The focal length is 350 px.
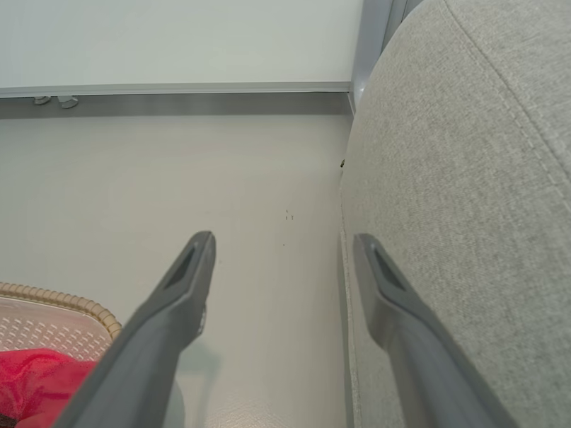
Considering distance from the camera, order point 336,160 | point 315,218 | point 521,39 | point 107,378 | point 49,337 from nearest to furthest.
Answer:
1. point 107,378
2. point 521,39
3. point 49,337
4. point 315,218
5. point 336,160

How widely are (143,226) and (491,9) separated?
0.473 metres

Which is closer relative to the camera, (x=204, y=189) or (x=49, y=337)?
(x=49, y=337)

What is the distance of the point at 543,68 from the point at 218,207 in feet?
1.440

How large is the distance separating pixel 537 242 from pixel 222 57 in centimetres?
57.1

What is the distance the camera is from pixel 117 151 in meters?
0.615

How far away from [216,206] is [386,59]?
1.112ft

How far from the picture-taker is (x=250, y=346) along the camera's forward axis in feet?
1.315

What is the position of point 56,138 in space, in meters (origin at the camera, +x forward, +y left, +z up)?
(0.637, 0.436, 0.144)

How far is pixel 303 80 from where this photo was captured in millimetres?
622

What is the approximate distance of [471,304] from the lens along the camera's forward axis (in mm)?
132

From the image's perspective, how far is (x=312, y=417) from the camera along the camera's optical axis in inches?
14.00

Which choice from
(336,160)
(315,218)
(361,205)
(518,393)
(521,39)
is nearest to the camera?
(518,393)

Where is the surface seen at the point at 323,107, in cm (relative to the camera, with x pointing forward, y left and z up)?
(69.1, -7.4, 21.1)

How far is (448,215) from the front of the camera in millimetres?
156

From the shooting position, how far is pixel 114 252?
18.94 inches

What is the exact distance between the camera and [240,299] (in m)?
0.438

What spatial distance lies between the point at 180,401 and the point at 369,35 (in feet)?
1.875

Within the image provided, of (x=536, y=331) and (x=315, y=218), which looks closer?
(x=536, y=331)

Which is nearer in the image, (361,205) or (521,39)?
(521,39)

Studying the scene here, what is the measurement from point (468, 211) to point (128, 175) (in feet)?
1.808

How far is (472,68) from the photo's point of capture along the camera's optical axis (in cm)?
18.2

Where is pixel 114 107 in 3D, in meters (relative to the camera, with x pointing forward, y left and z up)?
(0.698, 0.351, 0.220)
